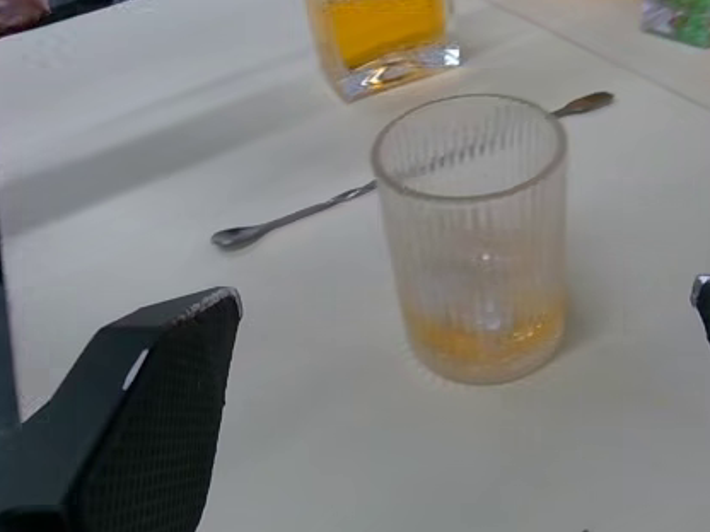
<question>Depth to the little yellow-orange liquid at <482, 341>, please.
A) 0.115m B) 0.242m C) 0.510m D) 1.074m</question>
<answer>B</answer>
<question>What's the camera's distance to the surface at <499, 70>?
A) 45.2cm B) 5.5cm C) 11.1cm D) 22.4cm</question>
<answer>A</answer>
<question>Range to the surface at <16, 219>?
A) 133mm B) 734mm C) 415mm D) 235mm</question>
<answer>C</answer>
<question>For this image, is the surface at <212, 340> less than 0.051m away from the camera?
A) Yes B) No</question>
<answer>B</answer>
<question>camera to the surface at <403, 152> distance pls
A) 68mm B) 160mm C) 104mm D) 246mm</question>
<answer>D</answer>
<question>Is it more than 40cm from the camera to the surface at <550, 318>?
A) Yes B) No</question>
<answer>B</answer>
